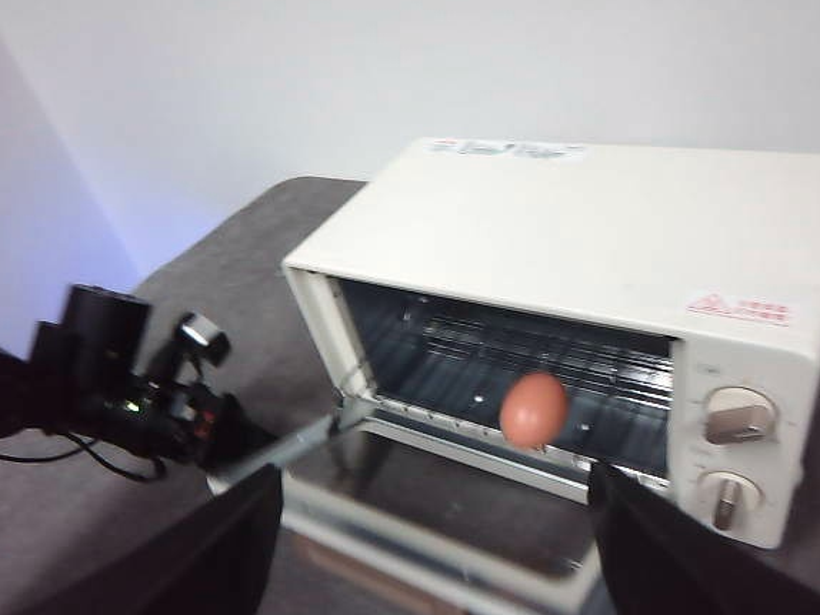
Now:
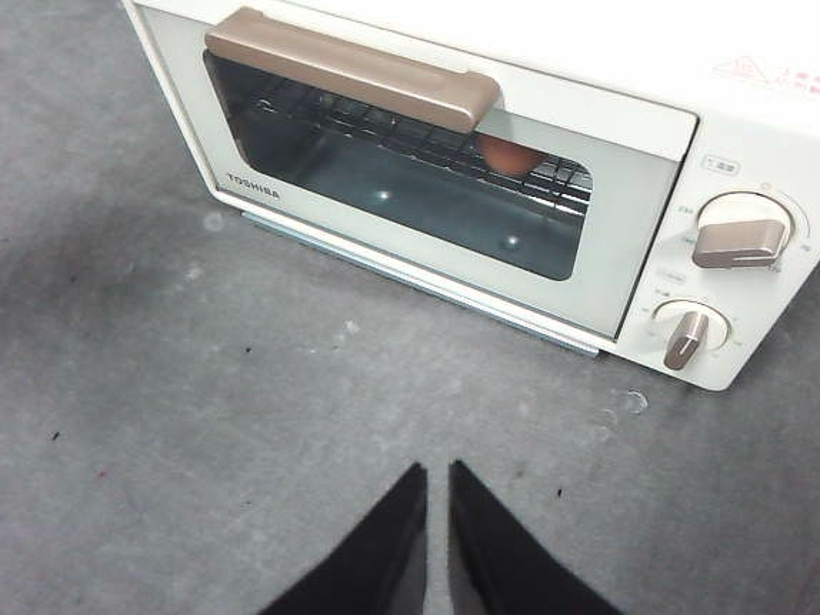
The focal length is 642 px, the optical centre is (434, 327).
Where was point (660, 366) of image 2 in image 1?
[713, 527]
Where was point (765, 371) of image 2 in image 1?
out of view
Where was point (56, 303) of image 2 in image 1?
hidden
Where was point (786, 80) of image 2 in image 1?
[742, 309]
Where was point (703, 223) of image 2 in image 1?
[710, 410]
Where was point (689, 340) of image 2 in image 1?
[727, 504]
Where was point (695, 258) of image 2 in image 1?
[708, 438]
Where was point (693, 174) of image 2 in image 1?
[691, 377]
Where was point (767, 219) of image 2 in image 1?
[752, 405]
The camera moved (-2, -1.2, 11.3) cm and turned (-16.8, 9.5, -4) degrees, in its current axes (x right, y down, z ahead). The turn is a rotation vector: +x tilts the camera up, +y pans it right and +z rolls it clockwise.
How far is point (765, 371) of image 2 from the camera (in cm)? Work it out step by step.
In image 1: out of view, so can't triangulate
Estimated depth ≈ 40.1 cm
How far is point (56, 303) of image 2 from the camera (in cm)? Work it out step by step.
In image 1: hidden, so can't triangulate
Estimated depth ≈ 44.3 cm
